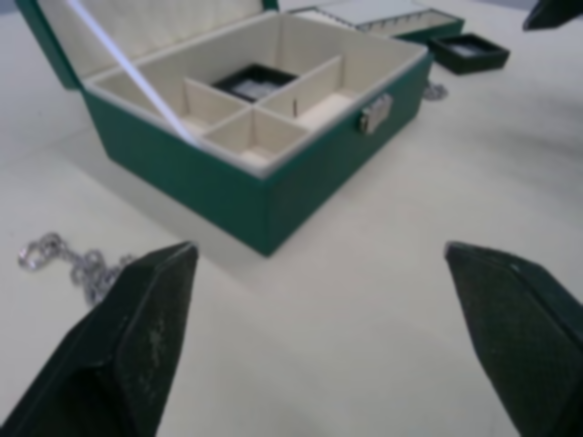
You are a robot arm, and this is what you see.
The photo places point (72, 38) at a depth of 0.247 m.
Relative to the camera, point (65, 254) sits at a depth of 0.222 m.
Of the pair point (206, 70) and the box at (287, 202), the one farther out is point (206, 70).
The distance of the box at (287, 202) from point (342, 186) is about 0.082 m.
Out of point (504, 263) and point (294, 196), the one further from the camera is point (294, 196).
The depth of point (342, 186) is 0.274 m.
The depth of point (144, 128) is 0.219 m.
